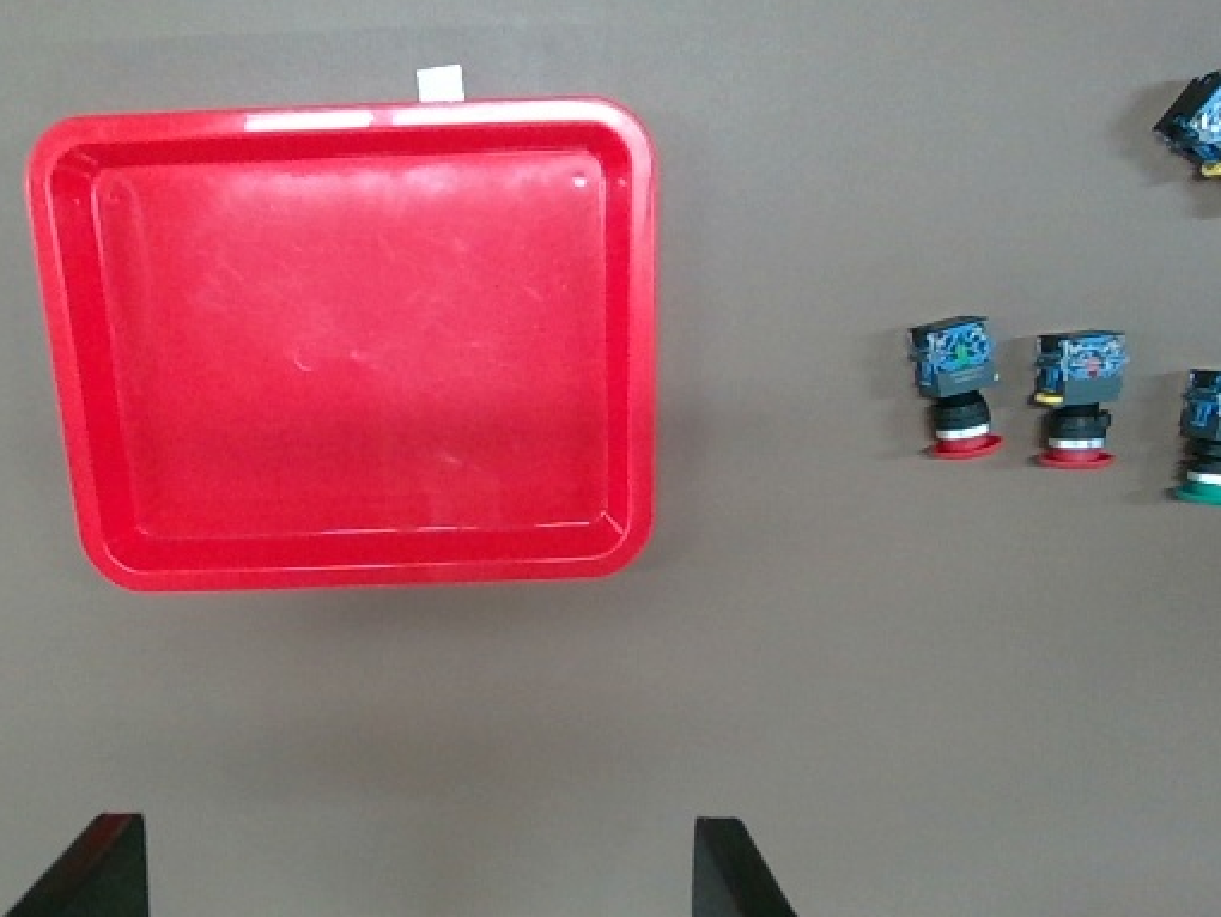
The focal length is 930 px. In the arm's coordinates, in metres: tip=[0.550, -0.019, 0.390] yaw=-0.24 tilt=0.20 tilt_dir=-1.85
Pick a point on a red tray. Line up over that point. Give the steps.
Red tray: pixel (348, 142)
Going straight down, the gripper lands at: (468, 400)
Gap right in the picture ≈ -0.061 m
Gap up in the picture ≈ 0.143 m
Picture right, in the arm's axes = (cos(yaw), sin(yaw)) = (cos(-0.24), sin(-0.24)) = (0.971, -0.238)
Picture up, in the arm's axes = (-sin(yaw), cos(yaw)) = (0.238, 0.971)
Move = gap right × picture right + gap up × picture up = -0.061 × (0.971, -0.238) + 0.143 × (0.238, 0.971) = (-0.025, 0.153) m
Goal = tip + move = (0.550, -0.019) + (-0.025, 0.153) = (0.525, 0.134) m
Distance to move = √((-0.025)² + 0.153²) = 0.155 m
Already lined up (within 0.02 m)? 0.155 ≥ 0.02, so no
